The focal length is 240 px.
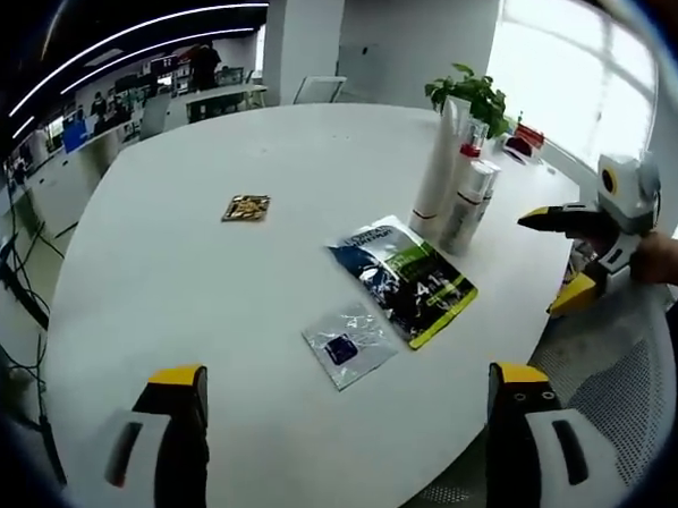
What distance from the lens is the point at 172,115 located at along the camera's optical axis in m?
1.443

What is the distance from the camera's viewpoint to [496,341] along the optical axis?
203 millimetres

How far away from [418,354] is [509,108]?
2.567m

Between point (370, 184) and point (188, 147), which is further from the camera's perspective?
point (188, 147)

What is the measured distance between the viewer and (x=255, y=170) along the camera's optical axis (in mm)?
420

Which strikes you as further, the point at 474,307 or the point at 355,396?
the point at 474,307

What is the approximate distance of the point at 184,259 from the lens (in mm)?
250

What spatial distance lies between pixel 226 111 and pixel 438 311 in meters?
3.664

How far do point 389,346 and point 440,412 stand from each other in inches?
3.04

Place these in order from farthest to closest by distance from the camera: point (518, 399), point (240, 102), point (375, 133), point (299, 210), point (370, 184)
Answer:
point (240, 102), point (375, 133), point (370, 184), point (299, 210), point (518, 399)

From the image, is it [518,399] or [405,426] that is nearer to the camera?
[518,399]

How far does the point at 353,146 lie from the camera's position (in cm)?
54.7

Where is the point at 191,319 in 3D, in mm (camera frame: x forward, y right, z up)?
(196, -146, -63)

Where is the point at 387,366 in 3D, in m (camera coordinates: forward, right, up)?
(0.185, 0.041, -0.096)

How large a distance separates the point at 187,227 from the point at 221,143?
37.4 centimetres

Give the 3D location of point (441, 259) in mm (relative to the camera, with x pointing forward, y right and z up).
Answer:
(280, 128, -6)

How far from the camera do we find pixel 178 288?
8.60 inches

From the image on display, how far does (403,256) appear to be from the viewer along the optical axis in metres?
0.275

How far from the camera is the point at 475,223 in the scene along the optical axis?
0.275m

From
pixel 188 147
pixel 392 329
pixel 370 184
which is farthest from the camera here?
pixel 188 147

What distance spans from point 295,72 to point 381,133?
2.335 meters

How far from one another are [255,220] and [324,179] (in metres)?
0.155

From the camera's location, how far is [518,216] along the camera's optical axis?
16.19 inches
